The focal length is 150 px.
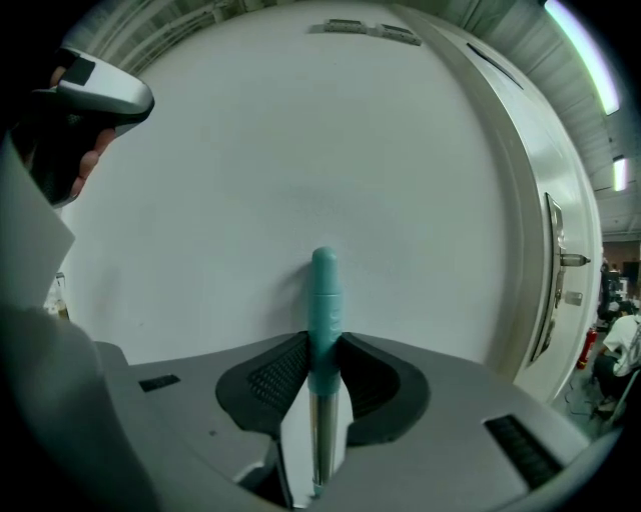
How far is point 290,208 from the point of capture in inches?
4.48

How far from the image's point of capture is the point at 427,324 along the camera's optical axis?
0.109 m

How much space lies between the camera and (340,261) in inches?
4.40

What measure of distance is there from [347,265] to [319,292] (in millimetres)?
29

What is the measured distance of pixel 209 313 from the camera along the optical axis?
0.114 meters

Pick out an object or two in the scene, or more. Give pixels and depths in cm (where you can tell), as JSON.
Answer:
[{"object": "pale wall", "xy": [299, 150], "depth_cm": 11.4}, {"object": "mop", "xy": [318, 421]}]

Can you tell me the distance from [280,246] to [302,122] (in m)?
0.119

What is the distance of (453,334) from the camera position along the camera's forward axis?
4.28 inches

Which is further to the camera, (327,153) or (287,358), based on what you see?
(327,153)

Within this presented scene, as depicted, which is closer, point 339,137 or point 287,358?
point 287,358

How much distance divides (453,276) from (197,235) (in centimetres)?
23.5

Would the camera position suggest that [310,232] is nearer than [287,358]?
No

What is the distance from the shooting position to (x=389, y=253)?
11.2cm

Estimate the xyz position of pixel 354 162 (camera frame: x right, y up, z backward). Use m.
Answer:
(0.026, 0.079, -0.113)

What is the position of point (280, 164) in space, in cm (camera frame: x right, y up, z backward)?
(-3.6, 7.9, -11.4)

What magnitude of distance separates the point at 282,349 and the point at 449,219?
0.164 m

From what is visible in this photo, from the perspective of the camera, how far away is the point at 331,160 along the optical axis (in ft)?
0.371

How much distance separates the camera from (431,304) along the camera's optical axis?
4.32 inches
